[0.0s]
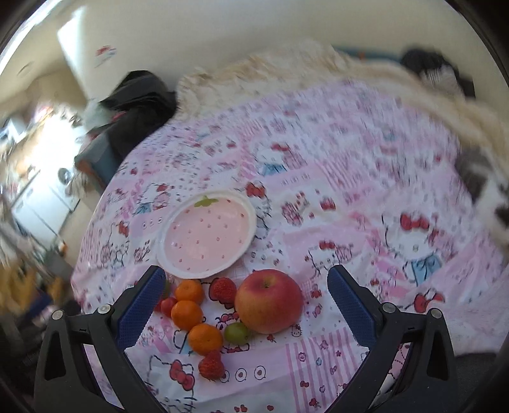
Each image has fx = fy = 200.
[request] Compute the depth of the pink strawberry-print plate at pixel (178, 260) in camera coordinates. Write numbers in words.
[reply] thirty-four centimetres
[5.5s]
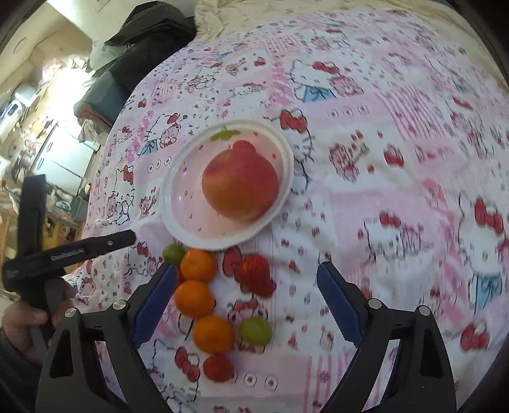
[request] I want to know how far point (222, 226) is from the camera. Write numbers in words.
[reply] twenty-five centimetres
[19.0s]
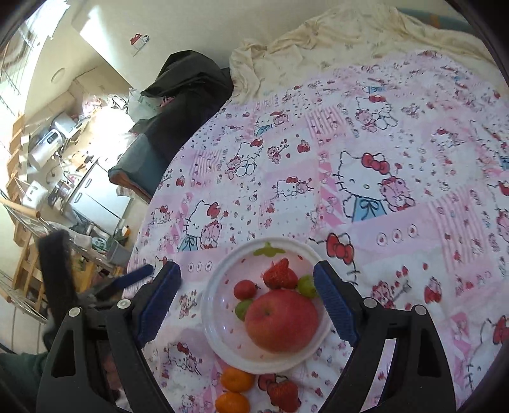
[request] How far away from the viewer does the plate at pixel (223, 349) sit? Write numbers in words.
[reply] twenty-two centimetres
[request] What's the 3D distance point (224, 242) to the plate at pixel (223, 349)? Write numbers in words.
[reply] eighteen centimetres
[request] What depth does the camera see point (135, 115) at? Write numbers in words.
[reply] ninety-six centimetres
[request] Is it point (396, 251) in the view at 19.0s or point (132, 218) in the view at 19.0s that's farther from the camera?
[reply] point (132, 218) in the view at 19.0s
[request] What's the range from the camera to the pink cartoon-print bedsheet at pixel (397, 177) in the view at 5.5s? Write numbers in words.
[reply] seventeen centimetres
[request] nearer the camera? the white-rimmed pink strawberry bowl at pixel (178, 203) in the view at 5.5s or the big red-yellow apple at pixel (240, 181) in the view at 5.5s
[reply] the big red-yellow apple
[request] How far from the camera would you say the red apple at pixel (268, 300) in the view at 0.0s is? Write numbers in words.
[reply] nineteen centimetres
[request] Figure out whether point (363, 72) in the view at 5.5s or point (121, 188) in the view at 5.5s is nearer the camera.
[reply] point (363, 72) in the view at 5.5s
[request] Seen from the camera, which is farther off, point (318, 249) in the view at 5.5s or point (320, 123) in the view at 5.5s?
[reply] point (320, 123) in the view at 5.5s
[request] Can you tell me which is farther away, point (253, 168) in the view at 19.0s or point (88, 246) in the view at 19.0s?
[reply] point (88, 246) in the view at 19.0s
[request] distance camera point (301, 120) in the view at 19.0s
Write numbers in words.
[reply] forty-three centimetres
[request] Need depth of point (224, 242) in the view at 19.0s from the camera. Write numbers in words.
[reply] thirty-four centimetres
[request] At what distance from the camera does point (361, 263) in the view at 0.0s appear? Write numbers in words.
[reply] twenty-two centimetres
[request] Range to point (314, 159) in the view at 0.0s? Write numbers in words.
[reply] forty centimetres
